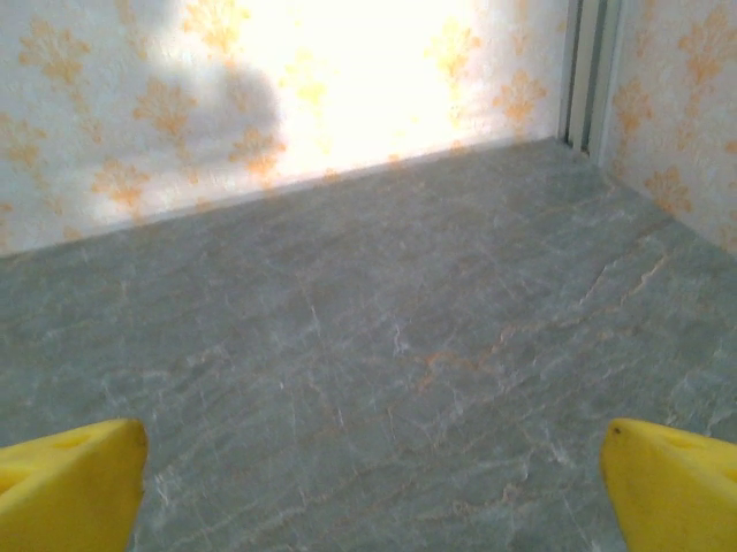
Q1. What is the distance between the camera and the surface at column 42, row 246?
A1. Looks like 47.7cm.

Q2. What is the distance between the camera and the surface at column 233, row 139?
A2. Looks like 45.4cm.

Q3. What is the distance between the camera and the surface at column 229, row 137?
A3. Looks like 45.3cm.

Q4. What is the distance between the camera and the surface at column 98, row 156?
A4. Looks like 44.1cm.

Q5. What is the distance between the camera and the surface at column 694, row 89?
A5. Looks like 35.2cm.

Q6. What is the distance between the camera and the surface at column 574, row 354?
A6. Looks like 24.5cm.

